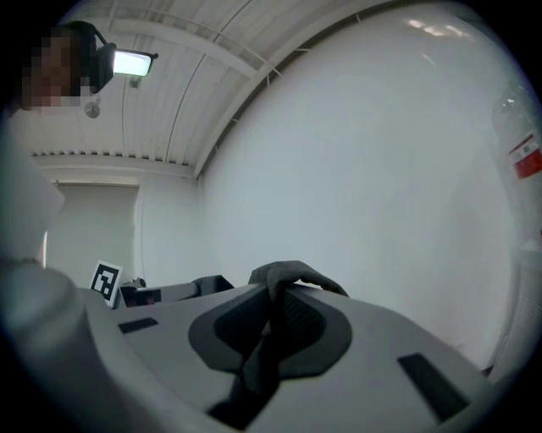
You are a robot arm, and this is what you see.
<question>Estimate depth: the point at (201, 192). A rough figure will do.</question>
<answer>Around 199 cm.</answer>
<question>Need the closer of the point at (240, 154) and the point at (189, 146) to the camera.</question>
<answer>The point at (240, 154).</answer>
<question>The point at (206, 221) vs the point at (376, 146): is the first one nearer the camera?</question>
<answer>Nope.</answer>
